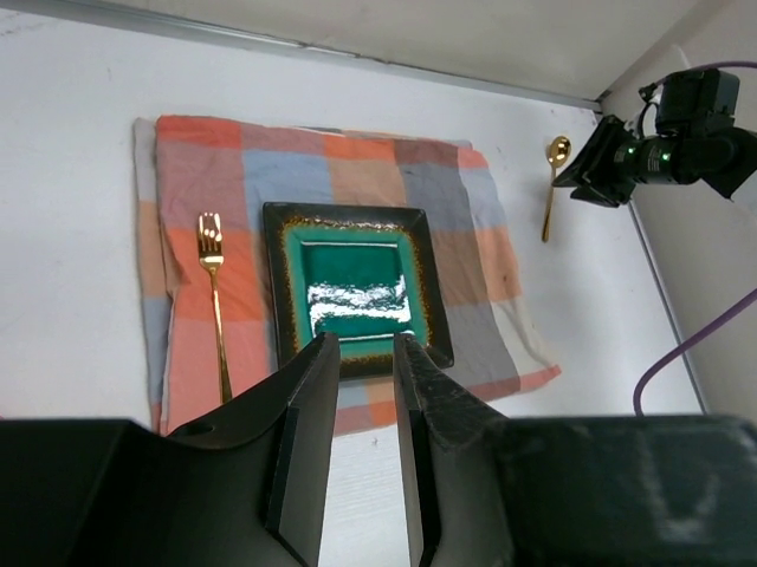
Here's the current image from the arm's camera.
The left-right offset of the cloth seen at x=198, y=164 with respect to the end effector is 19.5 centimeters to the left.
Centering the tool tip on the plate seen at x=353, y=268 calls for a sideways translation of 2.7 centimeters to the left.
